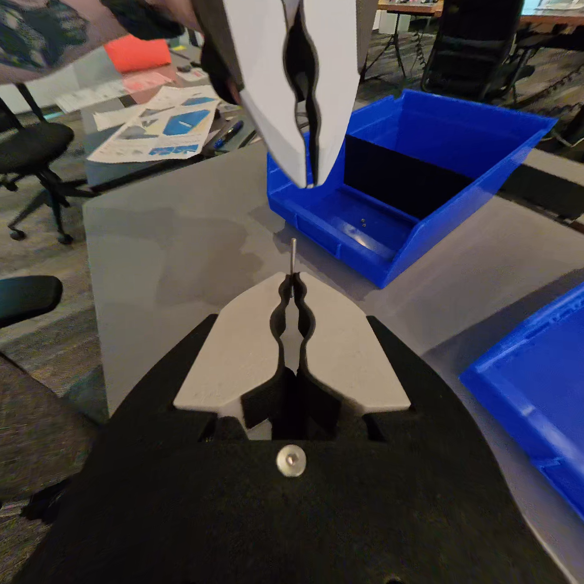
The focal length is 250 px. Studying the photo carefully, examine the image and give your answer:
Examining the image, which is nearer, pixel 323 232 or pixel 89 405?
pixel 323 232

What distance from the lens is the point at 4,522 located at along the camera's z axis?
0.181 m

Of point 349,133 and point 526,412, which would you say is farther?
point 349,133

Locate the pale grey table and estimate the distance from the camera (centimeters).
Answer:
(177, 252), 35.5 centimeters

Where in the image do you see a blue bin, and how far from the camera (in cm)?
(411, 189), 32.9 cm

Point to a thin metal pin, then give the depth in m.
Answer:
(293, 254), 0.159 m

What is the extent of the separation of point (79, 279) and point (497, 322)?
1.794 meters

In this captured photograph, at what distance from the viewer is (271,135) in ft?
0.436

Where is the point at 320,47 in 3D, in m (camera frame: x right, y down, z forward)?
(0.014, -0.122, 0.122)

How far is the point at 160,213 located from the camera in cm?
41.8

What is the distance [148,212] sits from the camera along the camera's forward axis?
0.422 m

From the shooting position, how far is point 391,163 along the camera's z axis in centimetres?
32.9

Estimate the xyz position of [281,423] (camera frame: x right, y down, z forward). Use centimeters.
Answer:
(-0.9, 11.5, 21.3)

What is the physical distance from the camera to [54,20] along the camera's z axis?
0.630 ft

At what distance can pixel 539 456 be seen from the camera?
15.9 cm

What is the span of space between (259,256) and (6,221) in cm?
253.1

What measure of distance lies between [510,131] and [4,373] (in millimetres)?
650

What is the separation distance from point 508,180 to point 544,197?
57mm

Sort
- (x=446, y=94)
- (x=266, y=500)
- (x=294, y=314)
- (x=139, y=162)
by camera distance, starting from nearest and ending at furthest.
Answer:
(x=266, y=500)
(x=294, y=314)
(x=139, y=162)
(x=446, y=94)

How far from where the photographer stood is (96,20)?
19.3cm

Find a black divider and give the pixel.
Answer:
[398,177]
